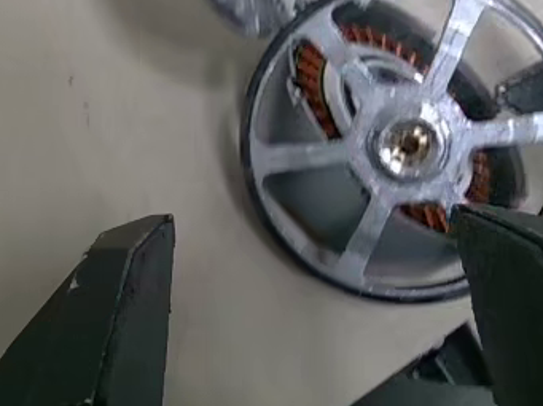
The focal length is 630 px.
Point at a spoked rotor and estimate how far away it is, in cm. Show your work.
Position in the image: (375, 131)
Endpoints: (276, 236), (541, 28)
Size in the image = sqrt((541 - 276)^2 + (236 - 28)^2) = 337 px
True size: about 8.7 cm
Depth = focal length * true size / size in the image = 630 * 8.7 / 337 = 16.3 cm
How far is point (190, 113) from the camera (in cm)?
17.4
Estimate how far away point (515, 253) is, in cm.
8.4
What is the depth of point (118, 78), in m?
0.167
